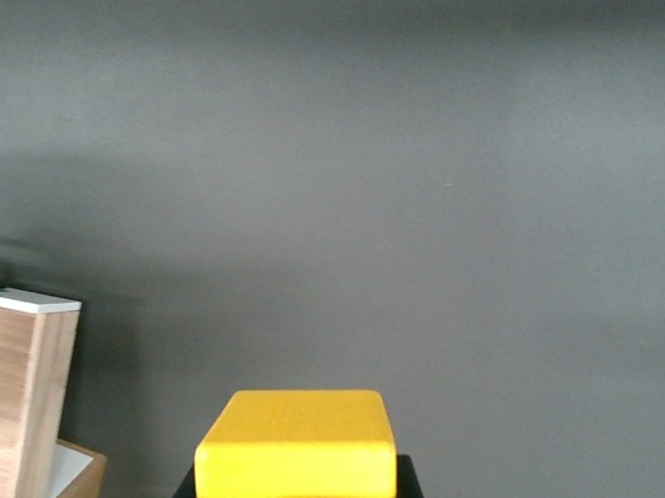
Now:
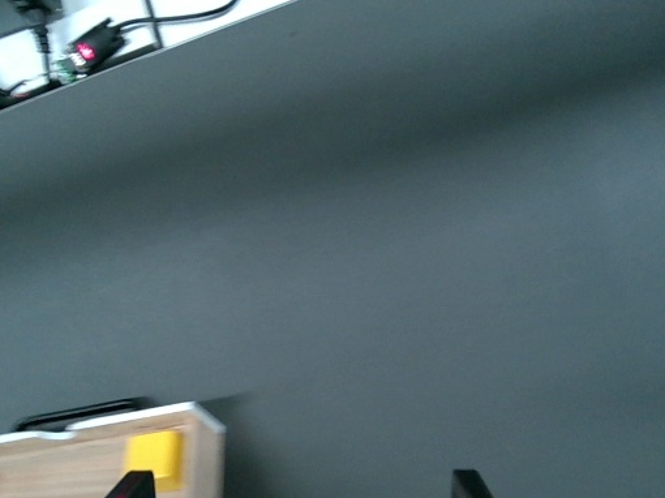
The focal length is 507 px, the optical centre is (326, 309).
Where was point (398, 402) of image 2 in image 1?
[276, 297]
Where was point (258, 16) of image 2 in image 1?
out of view
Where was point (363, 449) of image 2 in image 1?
[234, 332]
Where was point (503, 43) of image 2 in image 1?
out of view
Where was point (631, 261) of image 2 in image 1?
[535, 218]
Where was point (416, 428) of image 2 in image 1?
[288, 325]
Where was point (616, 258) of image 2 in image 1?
[522, 211]
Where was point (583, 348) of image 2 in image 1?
[462, 290]
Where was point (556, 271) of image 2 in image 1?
[460, 209]
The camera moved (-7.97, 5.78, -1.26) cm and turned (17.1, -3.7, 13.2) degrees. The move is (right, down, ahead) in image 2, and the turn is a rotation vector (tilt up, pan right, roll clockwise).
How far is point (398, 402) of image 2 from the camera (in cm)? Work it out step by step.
In image 1: (276, 297)
Lens distortion: small
Without the rotation = (276, 297) rotated by (-17.1, 3.7, -13.2) degrees = (324, 459)
Shift in x = 324 − 398 = -74 px
Pixels from centre = 324 − 326 = -2 px
Depth = (focal length × move right − pixels from centre × move ahead) ÷ shift = (507 × (-7.97) − (-2) × (-1.26)) ÷ (-74) = (-4040.79 − 2.52) ÷ (-74) = -4043.31 ÷ (-74) = 54.6 cm
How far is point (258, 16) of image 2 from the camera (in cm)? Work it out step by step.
In image 1: out of view, so can't triangulate
Depth ≈ 55.9 cm
